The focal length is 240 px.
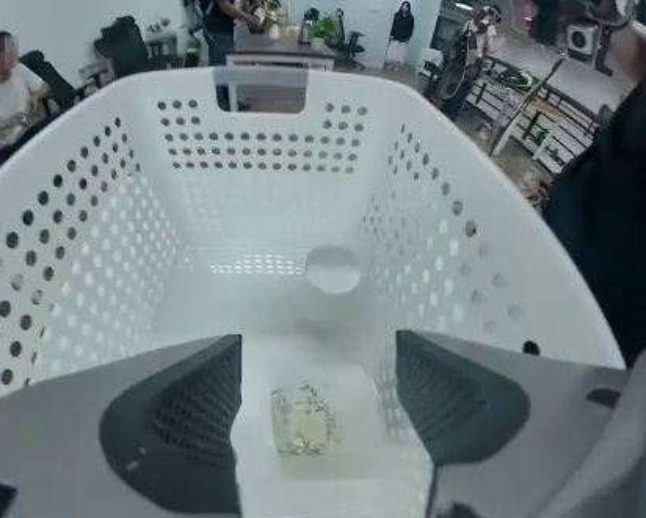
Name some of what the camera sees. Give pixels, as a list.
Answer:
- cup (308,419)

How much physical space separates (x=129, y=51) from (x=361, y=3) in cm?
423.0

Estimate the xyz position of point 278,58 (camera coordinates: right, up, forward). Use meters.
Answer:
(-0.305, 1.377, 1.275)

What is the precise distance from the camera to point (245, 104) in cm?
229.8

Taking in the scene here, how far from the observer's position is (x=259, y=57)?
4.070 feet

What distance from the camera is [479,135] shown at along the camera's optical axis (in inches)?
106.89

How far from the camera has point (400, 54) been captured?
3.938 m

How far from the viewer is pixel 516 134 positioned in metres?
2.734

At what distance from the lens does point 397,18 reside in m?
3.274

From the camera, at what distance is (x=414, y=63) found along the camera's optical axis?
13.432 feet

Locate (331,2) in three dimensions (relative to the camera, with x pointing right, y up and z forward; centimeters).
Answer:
(22.4, 484.7, 297.0)

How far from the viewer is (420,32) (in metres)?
3.526
